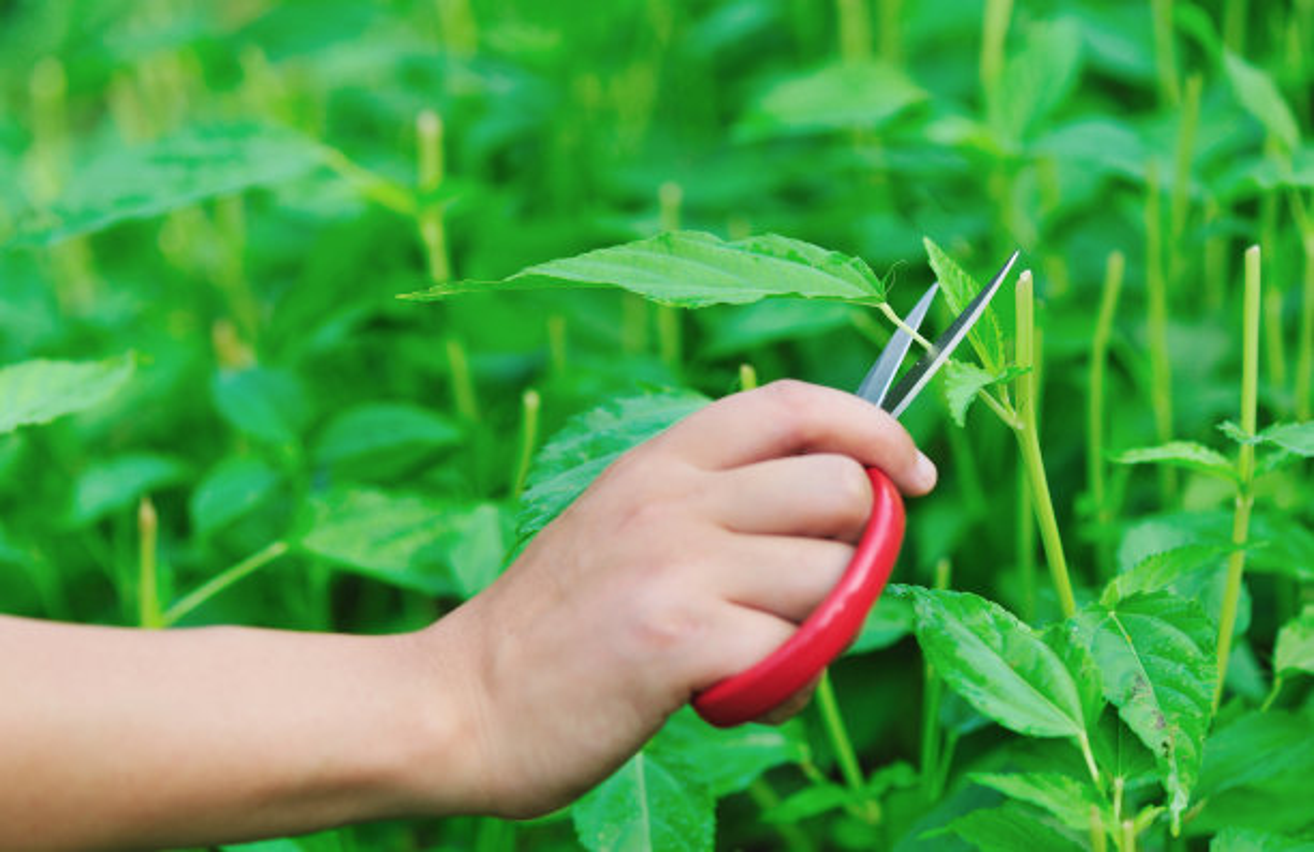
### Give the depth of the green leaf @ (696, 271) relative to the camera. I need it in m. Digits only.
0.669

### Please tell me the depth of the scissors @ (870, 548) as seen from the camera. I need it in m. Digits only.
0.614

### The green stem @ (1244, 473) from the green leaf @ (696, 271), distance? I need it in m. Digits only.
0.195

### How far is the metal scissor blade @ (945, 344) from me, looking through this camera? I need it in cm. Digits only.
66.6

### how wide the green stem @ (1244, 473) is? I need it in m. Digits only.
0.004

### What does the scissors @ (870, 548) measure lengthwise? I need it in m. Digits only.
0.151

